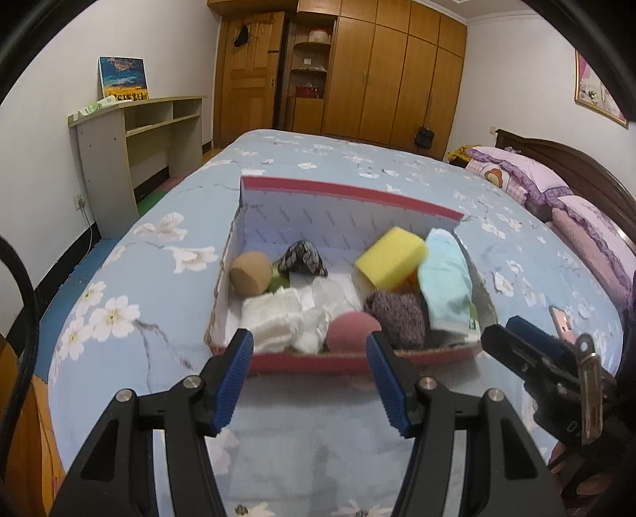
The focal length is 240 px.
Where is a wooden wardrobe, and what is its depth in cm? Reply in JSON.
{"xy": [389, 75], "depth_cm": 196.3}
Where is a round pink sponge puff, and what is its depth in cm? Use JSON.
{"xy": [351, 335], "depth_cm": 17.1}
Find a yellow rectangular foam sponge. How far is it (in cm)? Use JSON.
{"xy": [391, 263], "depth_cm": 23.2}
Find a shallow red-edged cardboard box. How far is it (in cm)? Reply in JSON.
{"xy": [318, 364], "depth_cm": 17.2}
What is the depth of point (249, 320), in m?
0.161
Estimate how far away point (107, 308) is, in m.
0.194
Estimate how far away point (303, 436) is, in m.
0.156
